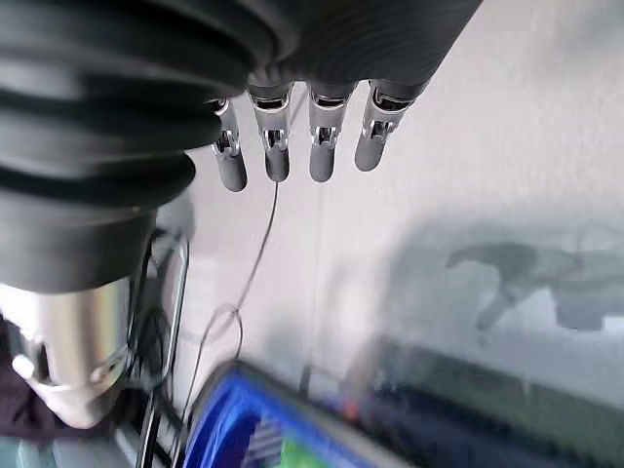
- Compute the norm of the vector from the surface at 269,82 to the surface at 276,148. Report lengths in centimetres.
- About 6.4 cm.
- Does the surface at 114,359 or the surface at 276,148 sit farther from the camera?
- The surface at 276,148.
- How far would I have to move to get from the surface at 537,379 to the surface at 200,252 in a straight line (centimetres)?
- About 85.4 cm.
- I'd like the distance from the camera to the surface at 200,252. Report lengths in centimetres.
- About 96.4 cm.
